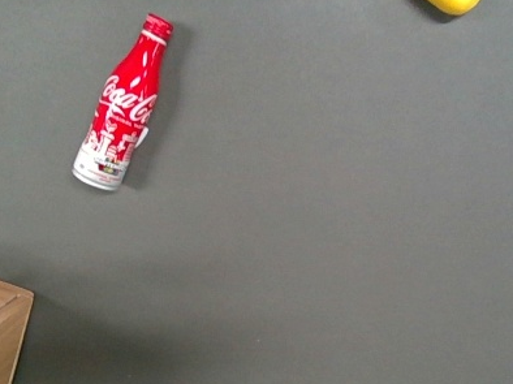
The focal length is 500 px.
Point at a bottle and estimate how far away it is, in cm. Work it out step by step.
Position in the image: (129, 94)
Endpoints: (95, 187), (161, 17)
Size in the image = √((161 - 95)² + (187 - 17)²) = 182 px
True size ≈ 18.8 cm
Distance = focal length · true size / size in the image = 500 · 18.8 / 182 = 51.6 cm
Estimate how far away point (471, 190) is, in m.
0.598
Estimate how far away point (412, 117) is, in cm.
56.9
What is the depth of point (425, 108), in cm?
56.6
